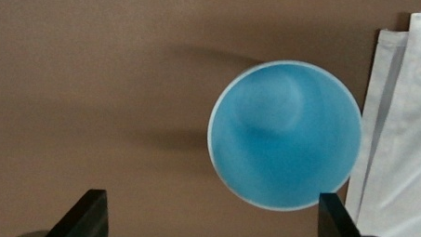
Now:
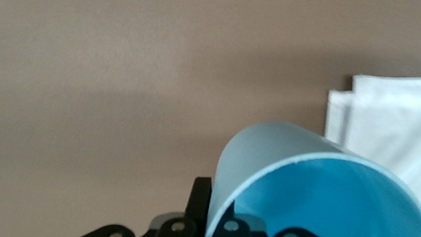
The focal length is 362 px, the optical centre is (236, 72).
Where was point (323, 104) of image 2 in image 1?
[372, 47]
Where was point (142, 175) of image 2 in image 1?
[153, 117]
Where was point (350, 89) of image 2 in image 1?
[406, 30]
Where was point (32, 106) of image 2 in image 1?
[23, 29]
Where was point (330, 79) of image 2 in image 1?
[382, 18]
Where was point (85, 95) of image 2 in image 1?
[86, 18]
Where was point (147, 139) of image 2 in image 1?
[160, 76]
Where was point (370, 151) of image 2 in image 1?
out of view
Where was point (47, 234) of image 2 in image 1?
[41, 180]
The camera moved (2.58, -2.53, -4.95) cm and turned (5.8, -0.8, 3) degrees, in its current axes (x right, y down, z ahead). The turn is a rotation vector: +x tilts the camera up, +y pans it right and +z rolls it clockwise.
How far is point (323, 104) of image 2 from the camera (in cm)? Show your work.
Same point in image 1: (372, 47)
Lens distortion: small
Corrected for the turn = (372, 47) rotated by (-5.8, 0.8, -3) degrees = (377, 76)
Parallax in x = 377 - 323 = 54 px
Pixels from centre = 377 - 236 = 141 px
Depth = (focal length * move right - pixels from centre * move ahead) / parallax = (362 * 2.58 - 141 * (-4.95)) / 54 = (933.96 - (-697.95)) / 54 = 1631.91 / 54 = 30.2 cm
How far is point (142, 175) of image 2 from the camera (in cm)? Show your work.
Same point in image 1: (153, 117)
Lens distortion: small
Corrected for the turn = (153, 117) rotated by (-5.8, 0.8, -3) degrees = (160, 159)
Parallax in x = 160 - 142 = 18 px
Pixels from centre = 160 - 236 = -76 px
Depth = (focal length * move right - pixels from centre * move ahead) / parallax = (362 * 2.58 - (-76) * (-4.95)) / 18 = (933.96 - 376.2) / 18 = 557.76 / 18 = 31.0 cm
